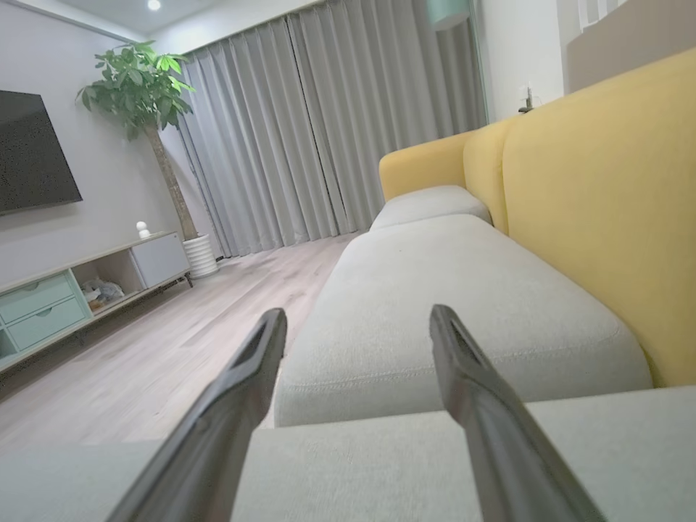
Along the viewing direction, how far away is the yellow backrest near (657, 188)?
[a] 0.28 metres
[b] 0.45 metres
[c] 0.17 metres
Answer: [b] 0.45 metres
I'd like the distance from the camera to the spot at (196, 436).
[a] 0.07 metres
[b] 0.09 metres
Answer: [a] 0.07 metres
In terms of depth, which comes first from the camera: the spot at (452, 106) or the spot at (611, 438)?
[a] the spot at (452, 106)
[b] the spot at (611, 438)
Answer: [b] the spot at (611, 438)
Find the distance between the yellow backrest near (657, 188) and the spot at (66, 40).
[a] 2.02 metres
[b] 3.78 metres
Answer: [b] 3.78 metres
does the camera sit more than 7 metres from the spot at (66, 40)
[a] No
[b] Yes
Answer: [a] No
